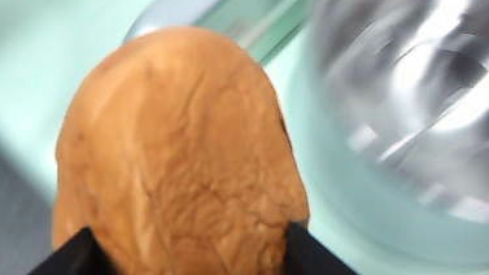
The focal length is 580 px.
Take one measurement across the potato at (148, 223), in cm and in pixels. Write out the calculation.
Real size ≈ 4.9 cm
Endpoints: (53, 223), (289, 223)
Apparent size = 289 − 53 = 236 px
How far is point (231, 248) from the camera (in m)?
0.11
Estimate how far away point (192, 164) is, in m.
0.11
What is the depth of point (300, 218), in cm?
11.7
